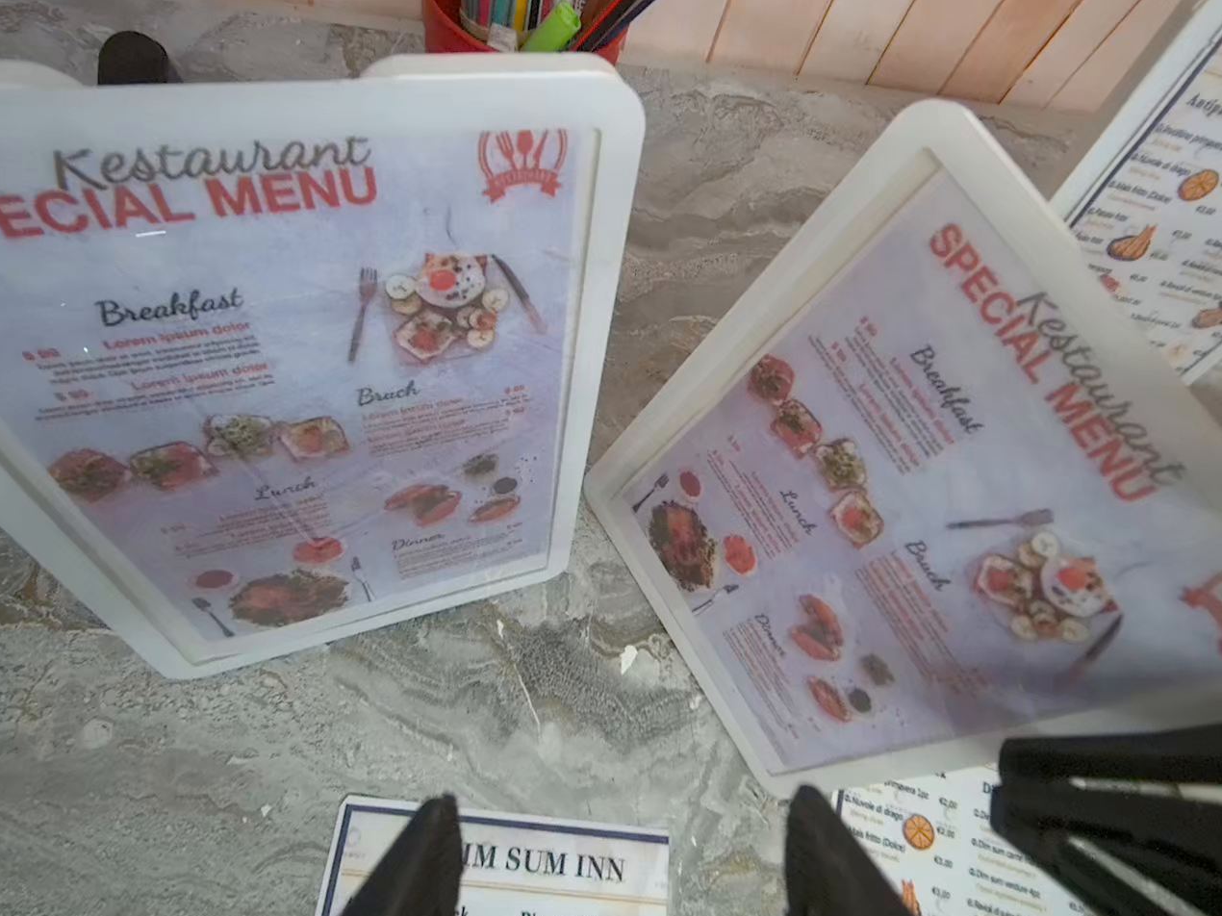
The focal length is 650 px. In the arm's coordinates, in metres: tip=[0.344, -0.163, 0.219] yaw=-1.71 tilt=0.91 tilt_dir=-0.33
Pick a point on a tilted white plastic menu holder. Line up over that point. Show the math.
Tilted white plastic menu holder: pixel (779, 300)
Where the gripper would land: (508, 776)
Offset right in the image ~ 0.060 m
Offset up in the image ~ 0.125 m
Image right, in the arm's axes = (cos(yaw), sin(yaw)) = (cos(-1.71), sin(-1.71)) = (-0.139, -0.990)
Image up, in the arm's axes = (-sin(yaw), cos(yaw)) = (0.990, -0.139)
Move = offset right * image right + offset up * image up = 0.060 * (-0.139, -0.990) + 0.125 * (0.990, -0.139) = (0.115, -0.077) m
New position = tip + move = (0.344, -0.163) + (0.115, -0.077) = (0.459, -0.240) m
Length of the move = sqrt(0.115**2 + (-0.077)**2) = 0.138 m
Lined up to begin with (within 0.02 m)? 0.138 >= 0.02, so no
